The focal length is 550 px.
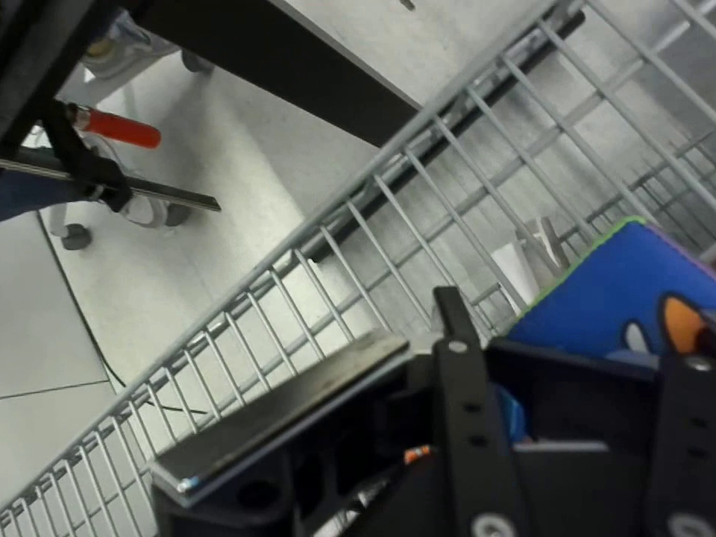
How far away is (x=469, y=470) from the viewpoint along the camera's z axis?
8.1 cm

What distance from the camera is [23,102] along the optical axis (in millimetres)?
373

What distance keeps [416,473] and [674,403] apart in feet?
0.152

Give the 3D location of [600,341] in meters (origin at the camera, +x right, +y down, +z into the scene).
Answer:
(0.061, 0.018, 0.137)

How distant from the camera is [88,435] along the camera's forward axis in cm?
38.2

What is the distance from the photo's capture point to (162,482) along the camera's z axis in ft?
0.283

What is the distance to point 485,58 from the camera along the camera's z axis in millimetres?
248

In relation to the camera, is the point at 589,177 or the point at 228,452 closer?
the point at 228,452

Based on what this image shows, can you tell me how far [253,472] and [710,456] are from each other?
0.231 feet

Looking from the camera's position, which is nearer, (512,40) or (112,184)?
(512,40)

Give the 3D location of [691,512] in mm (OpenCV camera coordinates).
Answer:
(44, 32, 71)

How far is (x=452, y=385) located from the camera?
0.107 meters

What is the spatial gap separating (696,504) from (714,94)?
904 mm

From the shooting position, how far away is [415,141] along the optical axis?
0.272 m

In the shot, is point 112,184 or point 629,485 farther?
point 112,184

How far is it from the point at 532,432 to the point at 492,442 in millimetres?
31

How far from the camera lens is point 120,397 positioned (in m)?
0.357

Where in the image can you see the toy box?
(597, 291)
